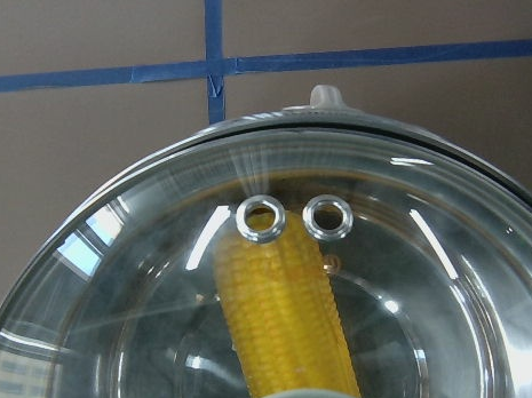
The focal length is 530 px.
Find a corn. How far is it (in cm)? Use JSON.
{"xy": [278, 302], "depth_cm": 22.2}
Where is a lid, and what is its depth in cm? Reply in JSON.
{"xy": [324, 247], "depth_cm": 23.5}
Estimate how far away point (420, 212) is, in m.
0.211
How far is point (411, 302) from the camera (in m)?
0.242
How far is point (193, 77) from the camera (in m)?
0.317
